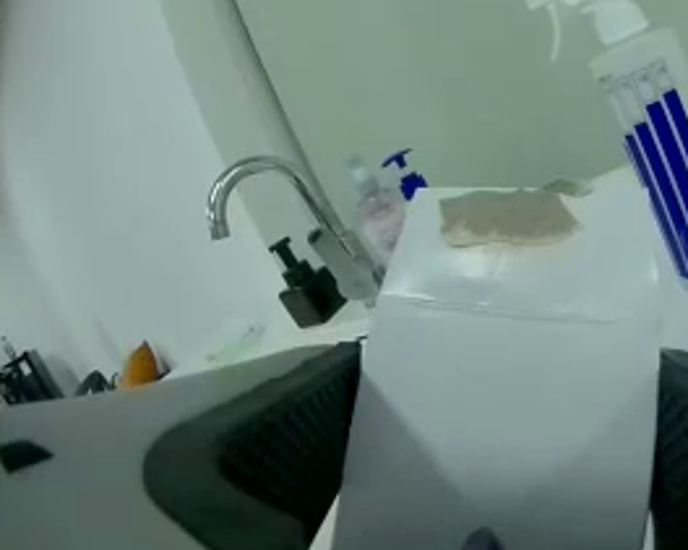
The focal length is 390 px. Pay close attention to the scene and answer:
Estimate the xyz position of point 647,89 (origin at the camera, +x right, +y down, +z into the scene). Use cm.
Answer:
(16.3, -9.7, 15.5)

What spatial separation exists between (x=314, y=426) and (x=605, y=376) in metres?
0.059

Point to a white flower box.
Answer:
(496, 527)

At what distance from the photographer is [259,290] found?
88.8cm

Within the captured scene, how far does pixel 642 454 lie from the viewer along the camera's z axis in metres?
0.064

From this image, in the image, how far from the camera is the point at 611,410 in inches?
2.66

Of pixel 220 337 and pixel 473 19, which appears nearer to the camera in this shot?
pixel 473 19

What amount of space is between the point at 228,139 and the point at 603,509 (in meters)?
0.829

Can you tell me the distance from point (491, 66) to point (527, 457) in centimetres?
61.6

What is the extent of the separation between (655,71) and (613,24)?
4.1 cm

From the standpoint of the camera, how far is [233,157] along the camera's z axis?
0.785 m

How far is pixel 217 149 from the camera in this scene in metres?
0.764

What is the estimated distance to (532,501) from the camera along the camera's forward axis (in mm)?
74

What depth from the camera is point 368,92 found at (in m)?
0.694

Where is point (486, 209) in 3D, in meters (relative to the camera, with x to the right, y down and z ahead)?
(0.033, -0.015, 0.088)

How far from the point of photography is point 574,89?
473 millimetres

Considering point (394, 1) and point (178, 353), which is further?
point (178, 353)

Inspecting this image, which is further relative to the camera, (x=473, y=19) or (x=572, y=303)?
(x=473, y=19)
